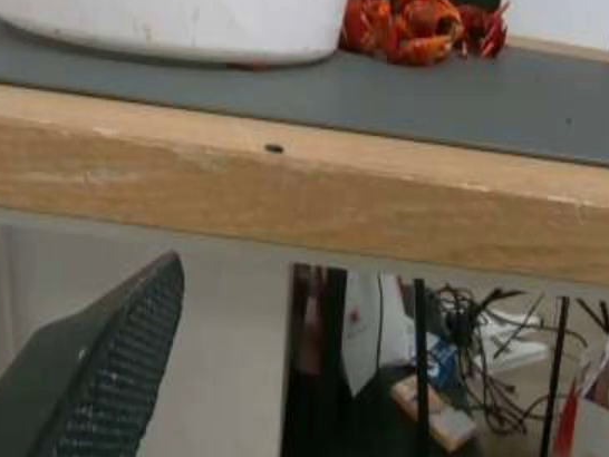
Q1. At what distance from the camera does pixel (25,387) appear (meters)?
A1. 0.080 meters

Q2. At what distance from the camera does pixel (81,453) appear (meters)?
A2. 0.080 meters

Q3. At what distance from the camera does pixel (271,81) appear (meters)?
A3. 0.237 meters

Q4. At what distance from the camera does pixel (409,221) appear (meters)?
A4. 0.160 meters

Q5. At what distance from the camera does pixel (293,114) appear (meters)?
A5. 0.198 meters

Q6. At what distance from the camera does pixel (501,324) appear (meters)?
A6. 1.607 meters

